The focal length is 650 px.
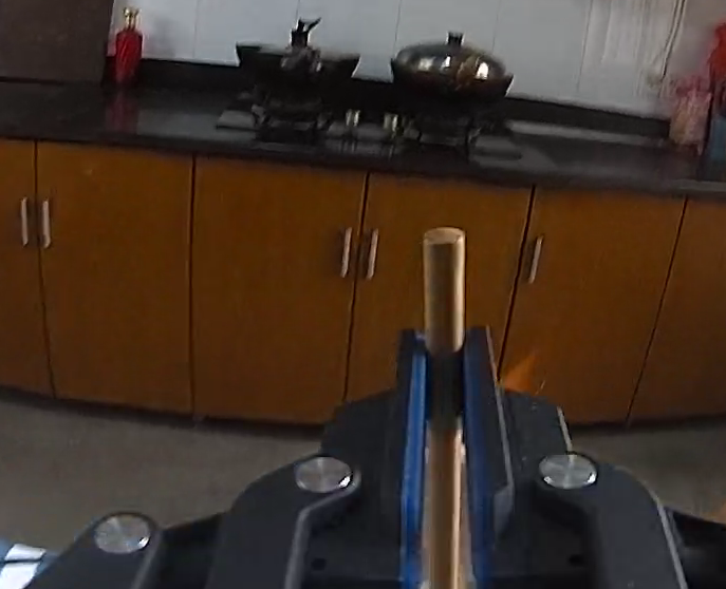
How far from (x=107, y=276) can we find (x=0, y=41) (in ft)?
2.862

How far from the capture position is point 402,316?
1519 millimetres

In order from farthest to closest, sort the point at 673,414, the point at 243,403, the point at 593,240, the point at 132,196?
the point at 673,414 → the point at 243,403 → the point at 593,240 → the point at 132,196

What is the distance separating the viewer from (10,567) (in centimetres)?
43.6

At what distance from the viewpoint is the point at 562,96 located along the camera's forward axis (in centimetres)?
188.1

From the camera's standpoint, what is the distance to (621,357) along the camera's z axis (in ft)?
5.323

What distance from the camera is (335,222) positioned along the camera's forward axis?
1409 millimetres

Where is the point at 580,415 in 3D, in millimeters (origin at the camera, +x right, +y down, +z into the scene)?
(585, 346, 1696)

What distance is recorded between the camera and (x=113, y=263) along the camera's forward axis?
4.641 feet

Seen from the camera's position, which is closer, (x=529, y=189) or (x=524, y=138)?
(x=529, y=189)

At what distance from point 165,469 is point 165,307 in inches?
15.24

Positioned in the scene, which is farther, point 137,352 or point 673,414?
point 673,414

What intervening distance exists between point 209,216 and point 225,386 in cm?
43.5

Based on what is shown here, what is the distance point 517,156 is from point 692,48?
934 mm

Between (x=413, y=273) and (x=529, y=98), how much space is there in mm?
789

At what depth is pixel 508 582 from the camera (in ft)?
0.223

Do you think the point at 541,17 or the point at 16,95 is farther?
the point at 541,17

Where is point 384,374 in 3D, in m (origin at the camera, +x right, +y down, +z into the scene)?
(0.049, 0.195, 1.584)

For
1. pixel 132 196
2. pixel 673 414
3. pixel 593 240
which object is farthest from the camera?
pixel 673 414

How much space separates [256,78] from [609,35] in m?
1.116

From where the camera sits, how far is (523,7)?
69.49 inches

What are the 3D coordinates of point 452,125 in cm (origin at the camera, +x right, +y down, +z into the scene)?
(22.4, -42.6, 158.6)

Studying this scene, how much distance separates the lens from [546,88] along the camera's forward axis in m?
1.867
